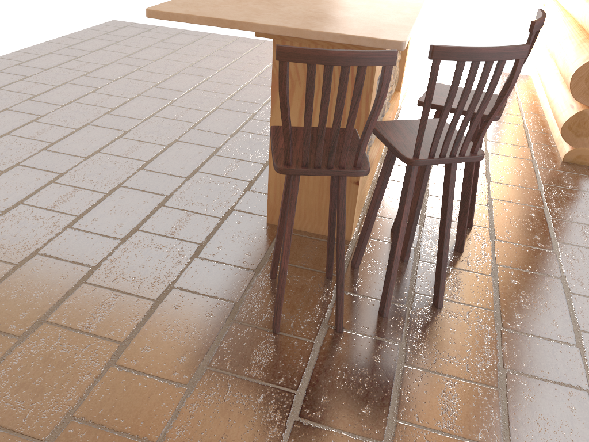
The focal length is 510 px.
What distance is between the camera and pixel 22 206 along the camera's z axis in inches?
125

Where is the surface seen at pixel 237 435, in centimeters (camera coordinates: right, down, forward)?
(-22, 81, 194)

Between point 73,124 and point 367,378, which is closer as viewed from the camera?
point 367,378

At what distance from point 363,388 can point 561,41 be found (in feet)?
13.2

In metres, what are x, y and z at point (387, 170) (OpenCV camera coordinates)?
(0.44, -0.24, 2.44)

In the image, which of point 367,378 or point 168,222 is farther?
point 168,222

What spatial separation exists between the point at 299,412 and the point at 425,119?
126cm

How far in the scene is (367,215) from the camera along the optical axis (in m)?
2.65

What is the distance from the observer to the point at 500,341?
95.9 inches

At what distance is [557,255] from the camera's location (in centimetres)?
308

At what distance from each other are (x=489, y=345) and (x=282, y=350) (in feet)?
3.22

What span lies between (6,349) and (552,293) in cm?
272

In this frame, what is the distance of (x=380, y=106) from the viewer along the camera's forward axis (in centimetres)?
181

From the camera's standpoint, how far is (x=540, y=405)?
2136mm

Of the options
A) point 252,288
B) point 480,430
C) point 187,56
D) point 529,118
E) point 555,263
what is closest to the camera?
point 480,430

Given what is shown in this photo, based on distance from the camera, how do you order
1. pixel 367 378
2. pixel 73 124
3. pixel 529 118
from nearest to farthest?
1. pixel 367 378
2. pixel 73 124
3. pixel 529 118

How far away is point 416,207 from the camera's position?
8.73 feet

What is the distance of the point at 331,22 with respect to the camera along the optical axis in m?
2.33

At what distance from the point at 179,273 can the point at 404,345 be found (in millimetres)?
1213

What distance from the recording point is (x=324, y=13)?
8.16 ft

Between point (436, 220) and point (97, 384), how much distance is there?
7.36ft

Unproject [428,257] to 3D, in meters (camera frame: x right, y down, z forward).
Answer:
(0.78, 0.21, 2.98)

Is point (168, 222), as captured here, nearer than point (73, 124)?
Yes
